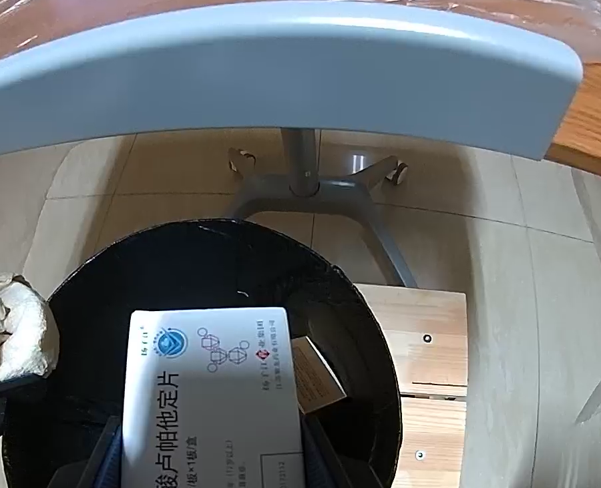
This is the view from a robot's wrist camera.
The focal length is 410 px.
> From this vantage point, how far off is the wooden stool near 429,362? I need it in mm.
425 mm
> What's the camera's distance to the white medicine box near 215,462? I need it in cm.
9.4 cm
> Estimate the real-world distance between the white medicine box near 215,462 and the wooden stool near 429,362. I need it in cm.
37.6 cm
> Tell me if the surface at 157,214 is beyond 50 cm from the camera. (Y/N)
Y
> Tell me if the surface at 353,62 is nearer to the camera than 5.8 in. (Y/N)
Y
